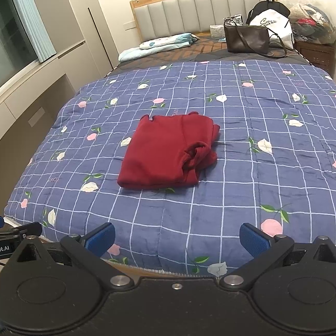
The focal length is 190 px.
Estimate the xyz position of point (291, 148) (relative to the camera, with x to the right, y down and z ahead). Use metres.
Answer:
(0.337, -0.057, 0.448)

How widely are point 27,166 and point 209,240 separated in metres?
0.86

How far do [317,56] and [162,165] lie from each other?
2041 millimetres

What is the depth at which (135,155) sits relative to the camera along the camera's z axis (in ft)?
1.61

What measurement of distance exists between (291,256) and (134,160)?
441 mm

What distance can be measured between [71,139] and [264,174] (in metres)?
0.76

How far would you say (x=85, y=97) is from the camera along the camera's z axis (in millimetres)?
966

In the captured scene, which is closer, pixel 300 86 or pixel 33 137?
pixel 300 86

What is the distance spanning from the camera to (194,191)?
444mm

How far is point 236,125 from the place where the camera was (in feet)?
1.85

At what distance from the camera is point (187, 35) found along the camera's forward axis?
1306 millimetres

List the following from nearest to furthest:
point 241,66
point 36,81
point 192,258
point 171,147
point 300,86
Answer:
1. point 192,258
2. point 171,147
3. point 300,86
4. point 241,66
5. point 36,81

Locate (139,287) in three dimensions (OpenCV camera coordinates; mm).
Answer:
(-9, 37, 52)

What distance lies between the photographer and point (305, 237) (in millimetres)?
297

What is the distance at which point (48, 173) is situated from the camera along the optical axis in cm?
65.1

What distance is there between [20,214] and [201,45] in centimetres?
162.1

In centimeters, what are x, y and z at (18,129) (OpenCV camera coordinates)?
(-149.5, -40.8, 148.0)

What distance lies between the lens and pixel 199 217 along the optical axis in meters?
0.40

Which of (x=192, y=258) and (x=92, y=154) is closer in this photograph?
(x=192, y=258)

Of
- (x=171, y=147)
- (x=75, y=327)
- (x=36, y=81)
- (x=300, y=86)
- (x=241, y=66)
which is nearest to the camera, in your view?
(x=75, y=327)

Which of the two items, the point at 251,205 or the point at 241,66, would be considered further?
the point at 241,66

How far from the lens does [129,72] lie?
1.07 m

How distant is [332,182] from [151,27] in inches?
82.06
